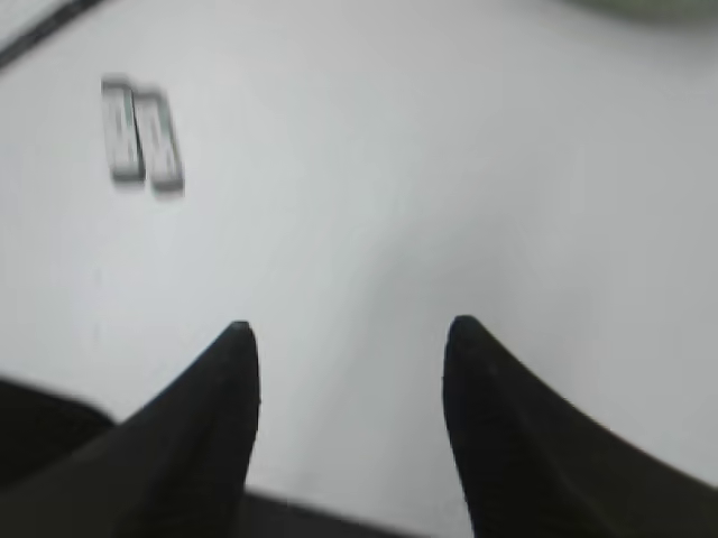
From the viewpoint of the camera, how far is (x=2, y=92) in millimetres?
285

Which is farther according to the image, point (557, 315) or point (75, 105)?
point (557, 315)

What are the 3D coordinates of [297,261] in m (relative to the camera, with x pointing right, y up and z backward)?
(-0.035, -0.007, -0.306)

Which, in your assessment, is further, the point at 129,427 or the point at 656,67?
the point at 656,67

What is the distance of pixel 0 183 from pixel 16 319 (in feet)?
0.236

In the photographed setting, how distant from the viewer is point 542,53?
1.045ft

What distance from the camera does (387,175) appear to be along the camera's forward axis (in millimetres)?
310

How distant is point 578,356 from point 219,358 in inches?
11.11

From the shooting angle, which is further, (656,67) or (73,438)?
(656,67)

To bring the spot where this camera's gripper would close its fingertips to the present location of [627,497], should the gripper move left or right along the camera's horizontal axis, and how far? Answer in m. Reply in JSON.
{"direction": "right", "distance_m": 0.031}

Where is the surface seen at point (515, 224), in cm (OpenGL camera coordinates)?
(8.9, 1.4, -32.0)

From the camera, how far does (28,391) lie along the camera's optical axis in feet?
0.955

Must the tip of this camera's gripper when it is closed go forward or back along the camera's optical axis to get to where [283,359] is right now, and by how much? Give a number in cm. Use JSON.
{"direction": "forward", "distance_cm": 18.8}

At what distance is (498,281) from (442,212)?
2.07 inches

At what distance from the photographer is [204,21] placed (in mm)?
295

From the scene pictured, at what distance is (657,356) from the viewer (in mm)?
336

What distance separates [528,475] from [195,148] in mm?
263

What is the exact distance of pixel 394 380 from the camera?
318 mm

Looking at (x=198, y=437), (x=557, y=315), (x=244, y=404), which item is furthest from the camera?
(x=557, y=315)

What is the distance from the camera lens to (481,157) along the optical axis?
1.036ft

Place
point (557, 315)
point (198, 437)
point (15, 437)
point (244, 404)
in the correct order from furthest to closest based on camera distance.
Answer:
point (557, 315) > point (15, 437) > point (244, 404) > point (198, 437)

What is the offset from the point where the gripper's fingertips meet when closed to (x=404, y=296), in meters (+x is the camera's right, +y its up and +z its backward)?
(0.026, -0.002, -0.194)

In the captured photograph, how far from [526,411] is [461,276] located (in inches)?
9.35

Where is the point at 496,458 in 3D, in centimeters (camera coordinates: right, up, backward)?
(2.2, -3.4, -8.8)

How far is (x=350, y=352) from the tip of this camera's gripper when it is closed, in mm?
195

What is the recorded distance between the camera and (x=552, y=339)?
12.86 inches

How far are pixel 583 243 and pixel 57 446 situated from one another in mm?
309
